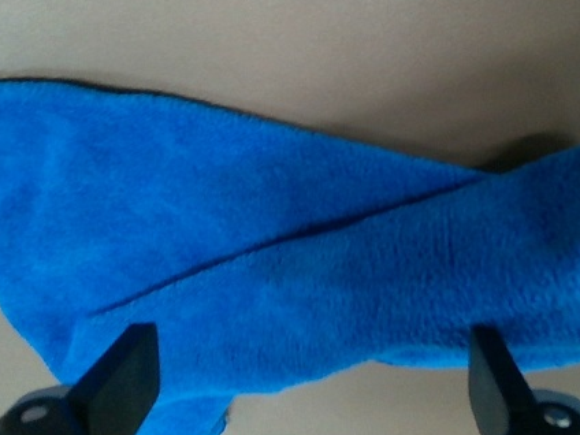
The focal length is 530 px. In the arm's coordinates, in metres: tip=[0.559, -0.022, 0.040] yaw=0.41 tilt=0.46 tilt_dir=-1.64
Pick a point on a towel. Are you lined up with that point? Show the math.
Towel: at (290, 256)
Where the gripper would land: (328, 309)
Gap right in the image ≈ -0.018 m
Gap up in the image ≈ 0.006 m
Image right, in the arm's axes = (cos(yaw), sin(yaw)) = (cos(0.41), sin(0.41)) = (0.917, 0.399)
Image up, in the arm's axes = (-sin(yaw), cos(yaw)) = (-0.399, 0.917)
Move = gap right × image right + gap up × image up = -0.018 × (0.917, 0.399) + 0.006 × (-0.399, 0.917) = (-0.019, -0.002) m
Target = tip + move = (0.559, -0.022) + (-0.019, -0.002) = (0.540, -0.024) m
Length of the move = √((-0.019)² + (-0.002)²) = 0.019 m
Lined up (within 0.02 m)? 0.019 < 0.02, so yes
